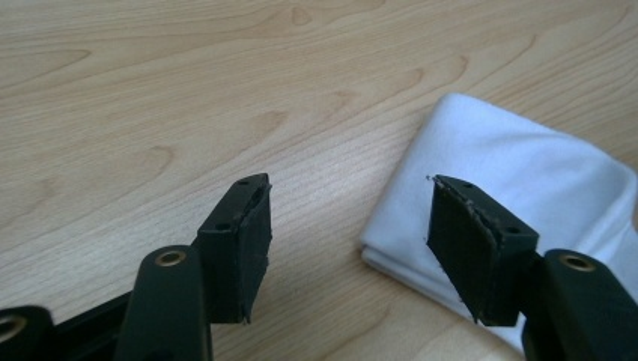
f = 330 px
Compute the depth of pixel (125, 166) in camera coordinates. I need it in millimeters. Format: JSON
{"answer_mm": 127}
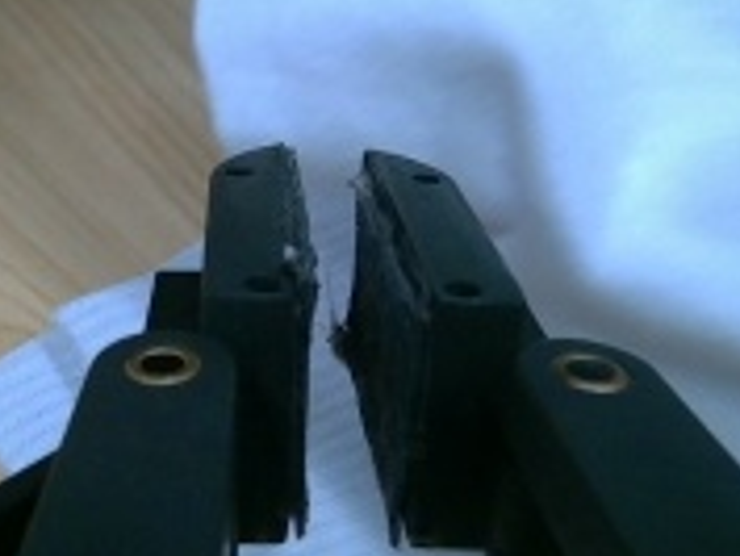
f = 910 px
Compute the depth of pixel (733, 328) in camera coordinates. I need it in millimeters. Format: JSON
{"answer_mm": 100}
